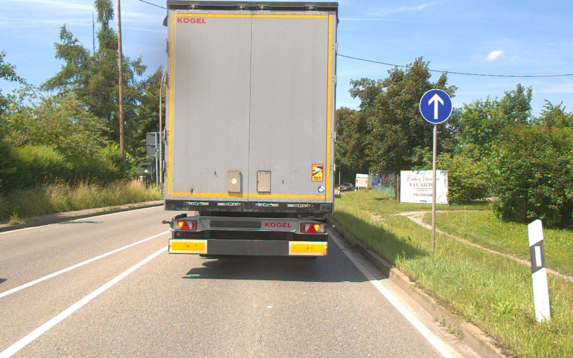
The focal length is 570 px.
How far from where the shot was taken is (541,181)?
751 inches

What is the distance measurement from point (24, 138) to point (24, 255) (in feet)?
51.6

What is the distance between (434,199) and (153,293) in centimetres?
2547

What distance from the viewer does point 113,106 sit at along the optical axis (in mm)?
38164

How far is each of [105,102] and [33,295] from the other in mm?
32658

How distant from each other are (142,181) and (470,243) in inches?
1039

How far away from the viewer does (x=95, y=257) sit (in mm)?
10625

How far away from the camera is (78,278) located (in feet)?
27.2

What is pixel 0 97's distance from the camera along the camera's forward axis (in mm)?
16643

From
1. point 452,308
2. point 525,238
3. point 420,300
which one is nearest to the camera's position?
point 452,308

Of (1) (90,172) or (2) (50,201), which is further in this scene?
(1) (90,172)

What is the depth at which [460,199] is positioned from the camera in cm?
3033

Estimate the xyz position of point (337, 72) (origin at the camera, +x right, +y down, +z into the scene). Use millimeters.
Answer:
(755, -1503, 8363)

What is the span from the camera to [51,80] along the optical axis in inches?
1558

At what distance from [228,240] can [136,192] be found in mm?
22001

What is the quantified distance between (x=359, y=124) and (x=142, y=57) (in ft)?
56.1

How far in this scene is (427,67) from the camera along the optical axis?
36.5m

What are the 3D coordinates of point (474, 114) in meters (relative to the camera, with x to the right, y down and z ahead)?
(21.75, -7.13, 65.84)

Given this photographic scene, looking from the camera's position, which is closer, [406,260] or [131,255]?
[406,260]

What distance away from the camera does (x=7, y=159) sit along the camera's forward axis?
19.2 meters

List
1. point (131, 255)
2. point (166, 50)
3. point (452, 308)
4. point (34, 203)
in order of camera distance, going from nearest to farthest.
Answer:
point (452, 308) → point (166, 50) → point (131, 255) → point (34, 203)

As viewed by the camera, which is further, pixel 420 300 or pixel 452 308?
pixel 420 300

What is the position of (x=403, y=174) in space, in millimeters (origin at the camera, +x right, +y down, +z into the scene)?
(6772, -268, 32868)
